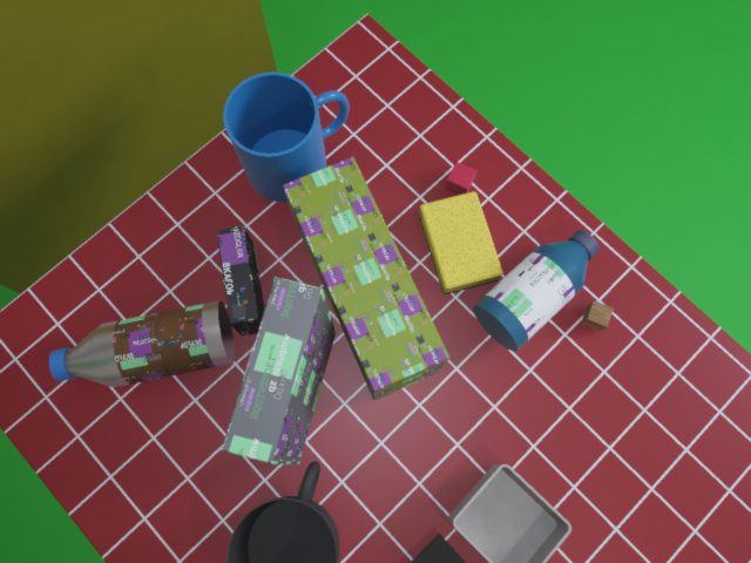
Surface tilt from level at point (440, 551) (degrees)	0
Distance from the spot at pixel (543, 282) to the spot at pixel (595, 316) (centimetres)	7.5
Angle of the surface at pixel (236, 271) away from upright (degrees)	90
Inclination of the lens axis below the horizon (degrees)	74
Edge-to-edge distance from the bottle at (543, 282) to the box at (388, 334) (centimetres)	5.3
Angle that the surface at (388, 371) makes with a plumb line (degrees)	90
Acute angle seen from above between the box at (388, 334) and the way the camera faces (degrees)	24
